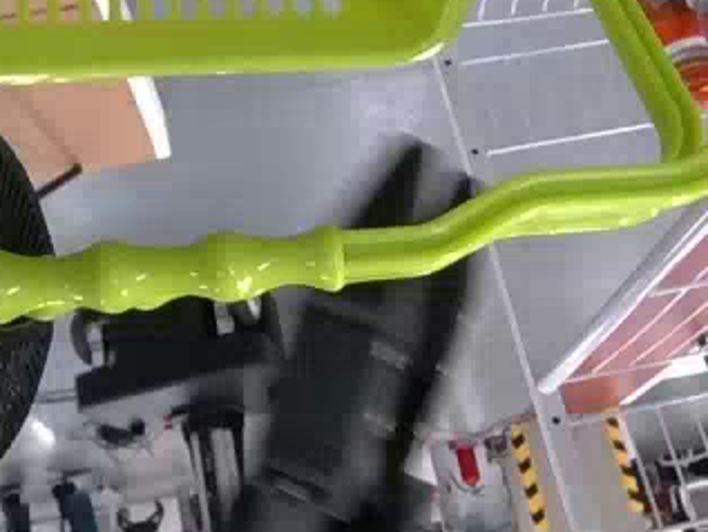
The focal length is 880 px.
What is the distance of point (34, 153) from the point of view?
159.2 centimetres

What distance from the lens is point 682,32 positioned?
0.523 metres

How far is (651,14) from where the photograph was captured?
0.533 m

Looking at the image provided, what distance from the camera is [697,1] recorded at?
490 millimetres
